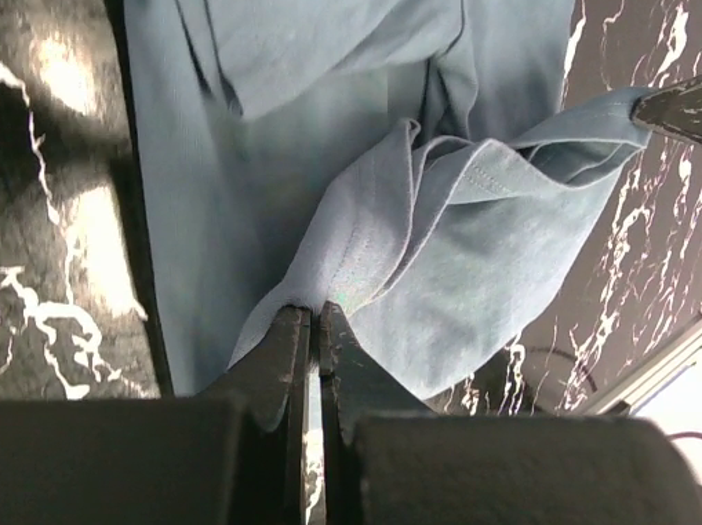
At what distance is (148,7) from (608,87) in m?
0.299

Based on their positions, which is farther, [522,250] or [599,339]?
[599,339]

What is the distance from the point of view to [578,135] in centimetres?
23.9

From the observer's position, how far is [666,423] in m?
0.819

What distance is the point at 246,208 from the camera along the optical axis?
0.195 m

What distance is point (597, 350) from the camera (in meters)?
0.525

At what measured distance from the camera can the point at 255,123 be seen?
7.27 inches

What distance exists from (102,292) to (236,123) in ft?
0.256

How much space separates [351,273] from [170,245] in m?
0.067

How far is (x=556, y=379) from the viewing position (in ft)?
1.611

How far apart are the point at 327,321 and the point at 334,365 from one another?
28mm

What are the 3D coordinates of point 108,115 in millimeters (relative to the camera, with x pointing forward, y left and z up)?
(166, 78, 47)

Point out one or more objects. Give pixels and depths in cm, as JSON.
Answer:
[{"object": "grey-blue cloth", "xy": [294, 59], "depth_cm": 17.5}]

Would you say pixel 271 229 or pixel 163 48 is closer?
pixel 163 48

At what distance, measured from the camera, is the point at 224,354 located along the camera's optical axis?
8.36 inches

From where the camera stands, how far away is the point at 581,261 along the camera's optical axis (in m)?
0.423

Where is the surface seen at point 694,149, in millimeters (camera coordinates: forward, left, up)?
(468, -293, 97)

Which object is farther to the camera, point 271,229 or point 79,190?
point 271,229
